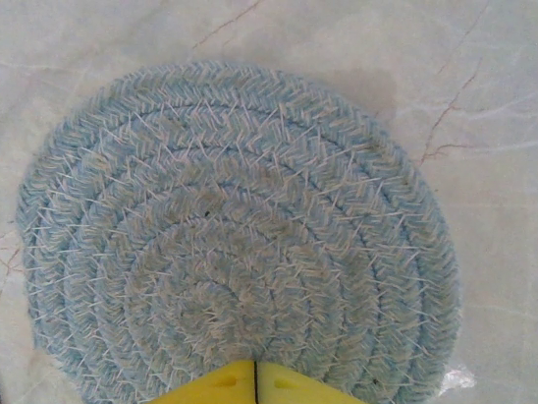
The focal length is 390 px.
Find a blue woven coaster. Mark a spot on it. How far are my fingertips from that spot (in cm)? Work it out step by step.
Where the fingertips would meet: at (255, 382), depth ≈ 9.3 cm
Blue woven coaster: at (236, 247), depth ≈ 9.0 cm
Ahead = object depth - fingertip depth = 9.0 - 9.3 = -0.3 cm
Right of the fingertips ≈ -0.5 cm
Down from the fingertips ≈ -3.3 cm
Distance = sqrt(ahead^2 + right^2 + down^2) = sqrt((-0.3)^2 + (-0.5)^2 + (-3.3)^2) = 3.4 cm
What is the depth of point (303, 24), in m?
0.077
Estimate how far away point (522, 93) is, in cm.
7.4
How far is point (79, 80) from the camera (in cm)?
8.8
